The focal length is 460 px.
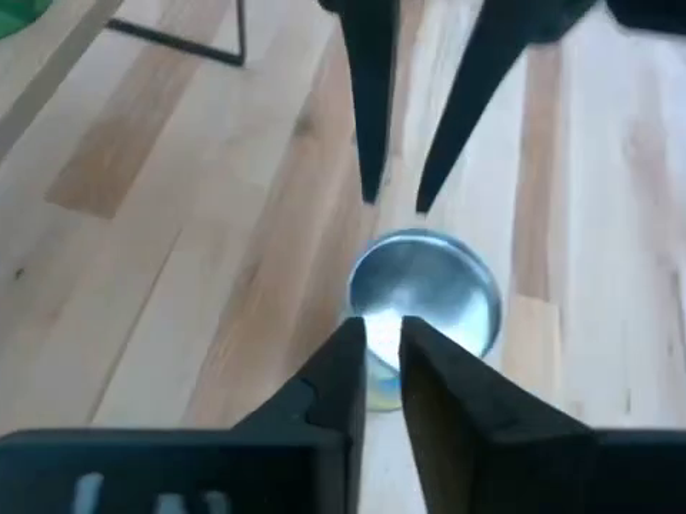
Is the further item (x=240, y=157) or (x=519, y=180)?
(x=519, y=180)

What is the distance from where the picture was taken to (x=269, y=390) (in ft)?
0.86

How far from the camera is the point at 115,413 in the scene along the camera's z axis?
24.3 cm

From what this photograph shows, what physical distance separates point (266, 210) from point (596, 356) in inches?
9.38

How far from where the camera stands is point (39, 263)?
0.898 feet

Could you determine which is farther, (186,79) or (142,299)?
(186,79)

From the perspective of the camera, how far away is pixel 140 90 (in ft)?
1.12

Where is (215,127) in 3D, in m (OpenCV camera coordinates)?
(-0.093, -0.094, 0.339)

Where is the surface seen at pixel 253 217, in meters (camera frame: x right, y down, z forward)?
(-0.060, -0.026, 0.311)

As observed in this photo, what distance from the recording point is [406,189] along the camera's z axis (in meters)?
0.34

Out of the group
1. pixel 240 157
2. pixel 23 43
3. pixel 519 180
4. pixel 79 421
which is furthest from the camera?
pixel 519 180

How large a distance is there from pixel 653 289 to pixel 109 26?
45.9 cm

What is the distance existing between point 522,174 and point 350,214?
14.5 cm

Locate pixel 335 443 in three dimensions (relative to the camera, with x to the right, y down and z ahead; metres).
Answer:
(-0.001, 0.018, 0.044)

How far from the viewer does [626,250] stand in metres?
0.35

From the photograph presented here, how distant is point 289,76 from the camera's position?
1.223 ft

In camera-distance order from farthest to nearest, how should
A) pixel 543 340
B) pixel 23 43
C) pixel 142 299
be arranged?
pixel 543 340 → pixel 142 299 → pixel 23 43

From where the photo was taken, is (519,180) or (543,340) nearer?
(543,340)

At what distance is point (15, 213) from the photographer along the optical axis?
285 mm

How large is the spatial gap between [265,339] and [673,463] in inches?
9.94

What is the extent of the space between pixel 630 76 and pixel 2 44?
1.609 ft

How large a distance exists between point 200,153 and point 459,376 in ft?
0.97

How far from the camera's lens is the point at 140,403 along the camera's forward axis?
24.7cm
